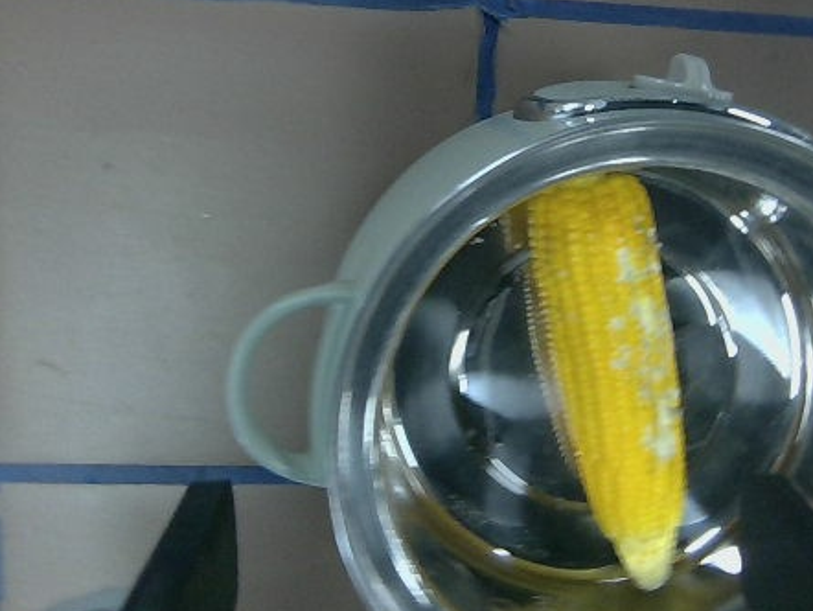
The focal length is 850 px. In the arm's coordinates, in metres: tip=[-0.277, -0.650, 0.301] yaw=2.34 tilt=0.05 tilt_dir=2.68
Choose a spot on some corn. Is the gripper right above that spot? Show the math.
Corn: at (600, 319)
Where the gripper would land: (415, 254)
Gap right in the image: about 0.073 m
Gap up in the image: about -0.012 m
Image right, in the arm's axes = (cos(yaw), sin(yaw)) = (cos(2.34), sin(2.34)) = (-0.696, 0.718)
Image up, in the arm's axes = (-sin(yaw), cos(yaw)) = (-0.718, -0.696)
Move = gap right * image right + gap up * image up = 0.073 * (-0.696, 0.718) + (-0.012) * (-0.718, -0.696) = (-0.042, 0.061) m
Goal = tip + move = (-0.277, -0.650) + (-0.042, 0.061) = (-0.319, -0.589) m
Length of the move = sqrt((-0.042)^2 + 0.061^2) = 0.074 m
Lined up (within 0.02 m)? 0.074 >= 0.02, so no
